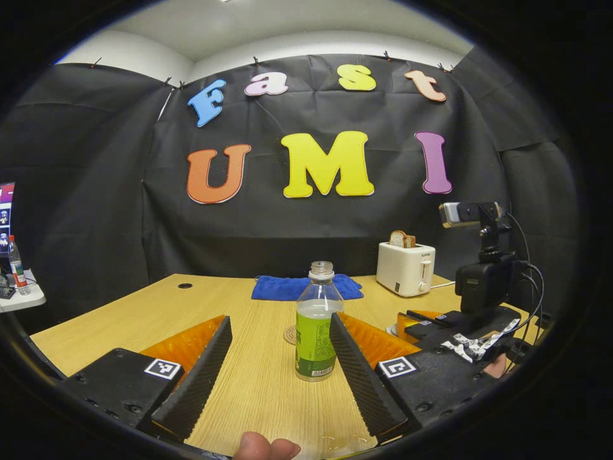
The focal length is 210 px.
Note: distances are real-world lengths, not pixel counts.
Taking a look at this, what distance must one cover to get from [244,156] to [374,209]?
21.74 inches

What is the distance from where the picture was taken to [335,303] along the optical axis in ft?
0.695

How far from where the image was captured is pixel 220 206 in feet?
2.387

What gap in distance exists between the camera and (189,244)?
2.403ft

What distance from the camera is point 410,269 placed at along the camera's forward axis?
1.642ft

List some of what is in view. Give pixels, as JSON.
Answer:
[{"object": "water bottle", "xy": [316, 322]}, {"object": "stand", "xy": [489, 241]}, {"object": "bench", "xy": [254, 390]}]

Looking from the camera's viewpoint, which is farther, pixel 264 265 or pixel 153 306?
pixel 264 265

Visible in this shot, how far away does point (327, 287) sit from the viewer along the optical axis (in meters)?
0.222

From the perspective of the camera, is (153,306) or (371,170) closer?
(153,306)

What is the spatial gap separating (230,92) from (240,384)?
125.1 cm

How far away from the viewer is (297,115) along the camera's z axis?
0.716 m

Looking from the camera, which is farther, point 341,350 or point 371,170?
point 371,170

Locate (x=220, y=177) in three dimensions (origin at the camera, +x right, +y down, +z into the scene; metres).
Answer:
(-0.342, -0.246, 0.740)

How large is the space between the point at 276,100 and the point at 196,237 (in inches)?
30.45

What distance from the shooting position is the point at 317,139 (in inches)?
27.88

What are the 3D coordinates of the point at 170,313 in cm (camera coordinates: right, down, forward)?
(-33.2, 24.0, 38.0)

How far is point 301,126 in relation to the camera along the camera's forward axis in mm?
716

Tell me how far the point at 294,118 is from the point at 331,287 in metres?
0.779
